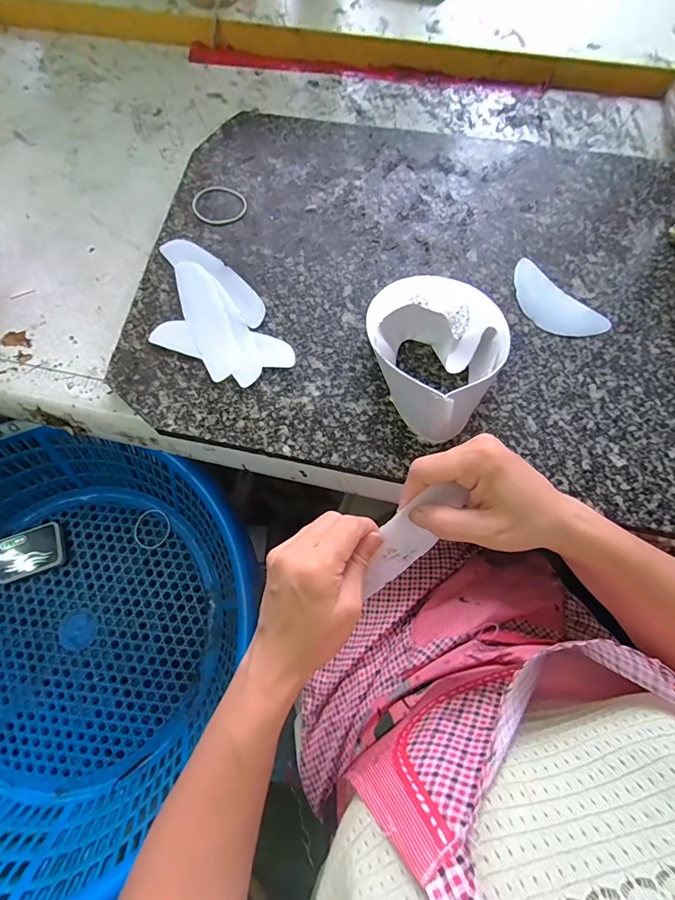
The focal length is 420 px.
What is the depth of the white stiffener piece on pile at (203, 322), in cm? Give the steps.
Endpoints: (183, 262), (227, 377)
Real size ~ 11.9 cm
Apparent size = sqrt((227 - 183)**2 + (377 - 262)**2) = 123 px
Depth = focal length * real size / apparent size = 420 * 11.9 / 123 = 40.6 cm
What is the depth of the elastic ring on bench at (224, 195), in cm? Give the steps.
Endpoints: (191, 206), (247, 206)
Real size ~ 5.9 cm
Apparent size = 247 - 191 = 56 px
Depth = focal length * real size / apparent size = 420 * 5.9 / 56 = 44.2 cm
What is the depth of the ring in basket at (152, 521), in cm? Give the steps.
Endpoints: (151, 509), (151, 551)
Real size ~ 6.4 cm
Apparent size = 551 - 509 = 42 px
Depth = focal length * real size / apparent size = 420 * 6.4 / 42 = 64.0 cm
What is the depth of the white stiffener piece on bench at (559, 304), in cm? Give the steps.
Endpoints: (516, 264), (606, 332)
Real size ~ 10.6 cm
Apparent size = sqrt((606 - 516)**2 + (332 - 264)**2) = 113 px
Depth = focal length * real size / apparent size = 420 * 10.6 / 113 = 39.4 cm
